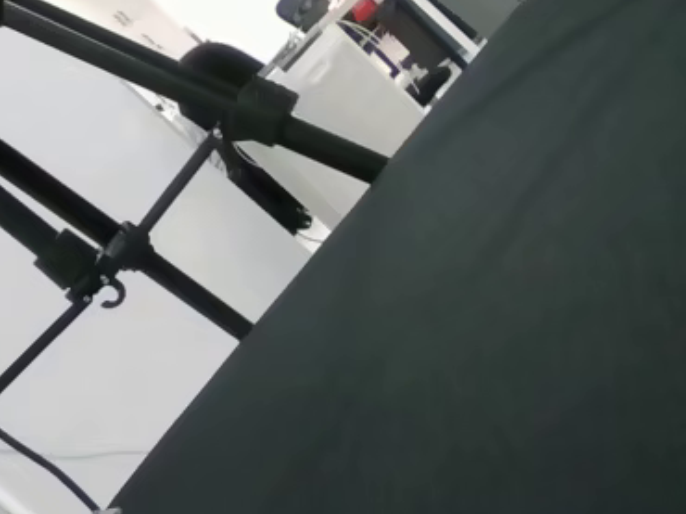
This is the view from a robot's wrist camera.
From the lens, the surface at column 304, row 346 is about 18.3 inches away.
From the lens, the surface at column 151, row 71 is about 27.0 inches away.
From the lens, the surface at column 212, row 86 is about 27.3 inches away.
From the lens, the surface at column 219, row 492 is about 15.7 inches away.
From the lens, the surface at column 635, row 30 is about 16.5 inches away.
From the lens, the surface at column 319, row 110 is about 107.8 inches away.
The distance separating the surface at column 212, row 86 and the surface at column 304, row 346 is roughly 10.9 inches.
